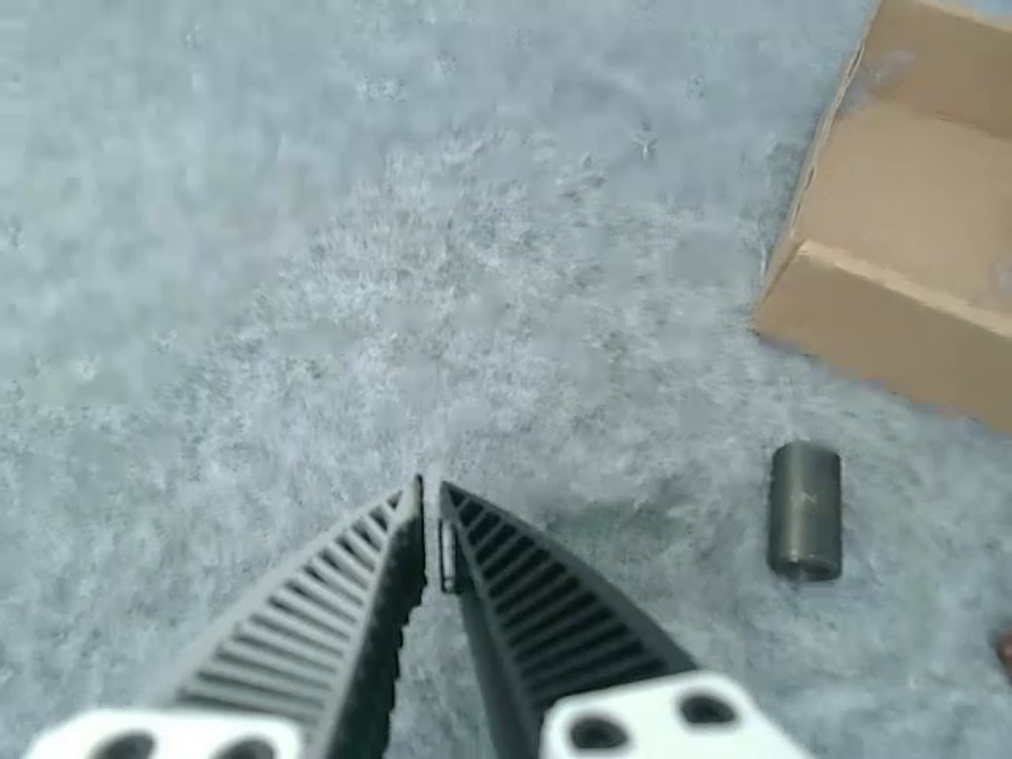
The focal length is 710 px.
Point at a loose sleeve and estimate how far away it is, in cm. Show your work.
Position in the image: (807, 511)
Opposite edges: (804, 441), (804, 581)
Span in pixels = 581 - 441 = 140 px
Actual span ≈ 3.7 cm
Distance from the camera = focal length * actual span / span in pixels = 710 * 3.7 / 140 = 18.8 cm
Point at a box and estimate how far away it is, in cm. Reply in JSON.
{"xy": [886, 323], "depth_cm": 21.0}
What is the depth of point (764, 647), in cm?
18.3
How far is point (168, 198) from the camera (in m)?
0.253
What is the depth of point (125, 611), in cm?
18.1
